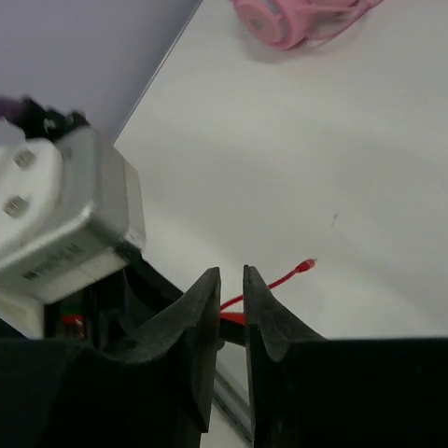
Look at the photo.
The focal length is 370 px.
[request] Do we move right or left to line up with the round red ear cup at <274, 21>?
1. right
2. left
[reply] 1. right
[request] How far ahead of the fingertips, along the approach axis, is the round red ear cup at <274, 21>?
1. 19.1 cm
2. 10.4 cm
3. 35.0 cm
[reply] 3. 35.0 cm
